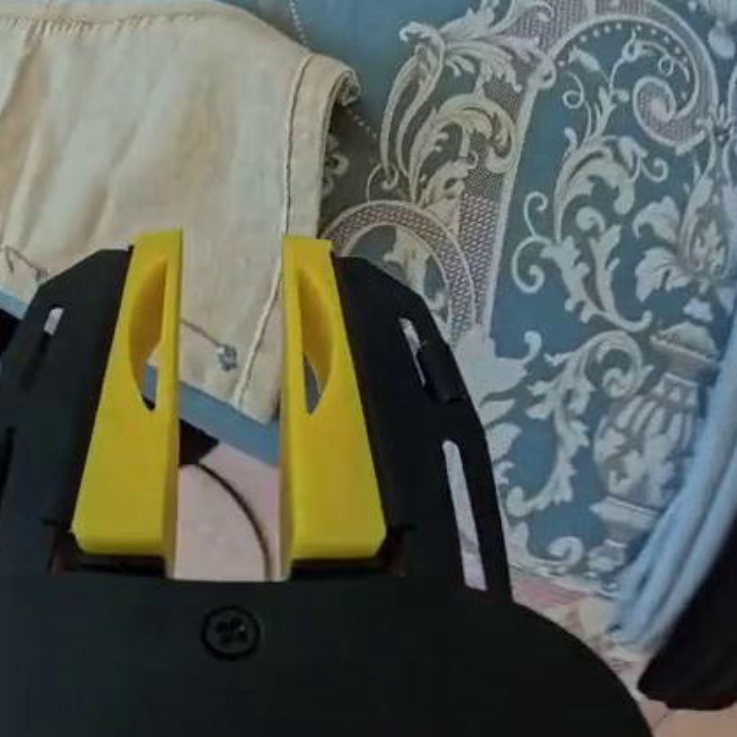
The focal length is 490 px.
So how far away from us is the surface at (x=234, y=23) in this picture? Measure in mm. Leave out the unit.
262
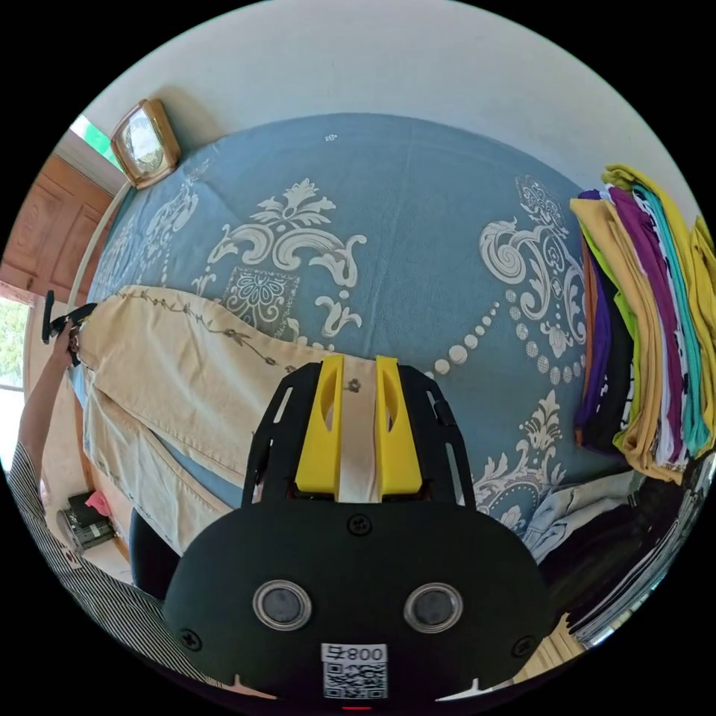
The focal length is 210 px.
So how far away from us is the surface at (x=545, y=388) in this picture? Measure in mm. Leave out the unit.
207
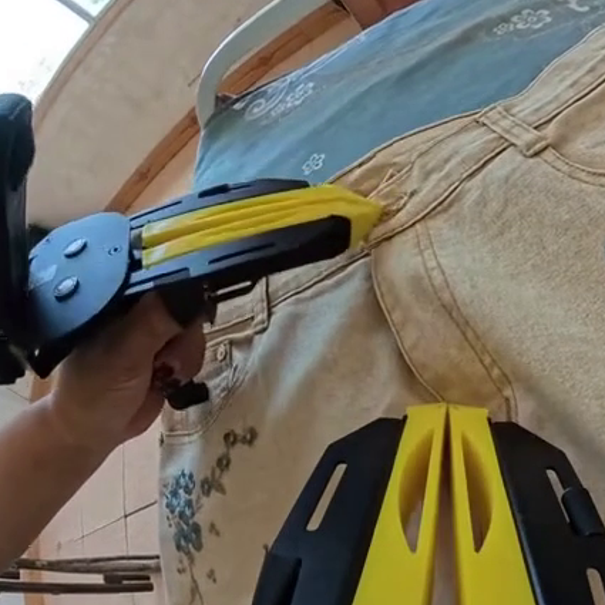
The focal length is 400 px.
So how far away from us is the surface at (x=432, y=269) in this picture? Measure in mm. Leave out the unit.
232
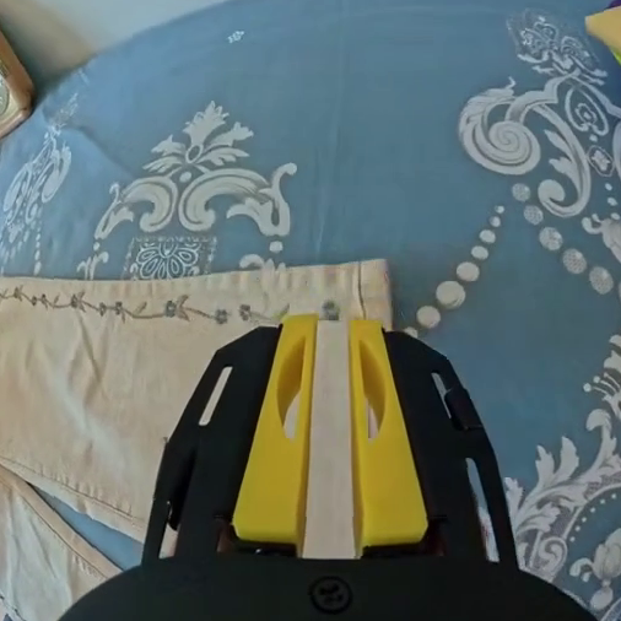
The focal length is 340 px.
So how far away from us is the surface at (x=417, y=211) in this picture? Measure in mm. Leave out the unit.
270
